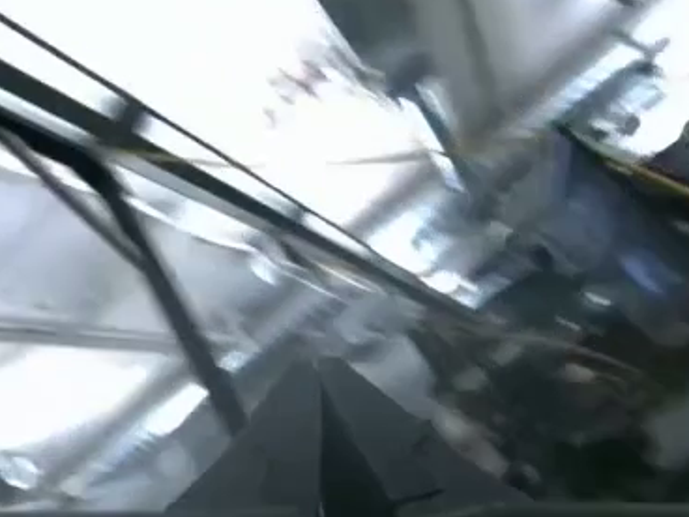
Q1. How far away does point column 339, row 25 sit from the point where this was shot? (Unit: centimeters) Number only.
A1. 259.4

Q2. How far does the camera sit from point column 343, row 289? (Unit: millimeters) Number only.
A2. 4216

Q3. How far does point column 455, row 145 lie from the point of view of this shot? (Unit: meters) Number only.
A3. 3.782

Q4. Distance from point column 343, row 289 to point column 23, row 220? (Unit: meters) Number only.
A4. 2.340

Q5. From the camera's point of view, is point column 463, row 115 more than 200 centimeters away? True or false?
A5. True.

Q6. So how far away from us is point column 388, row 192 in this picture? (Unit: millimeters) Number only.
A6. 3684

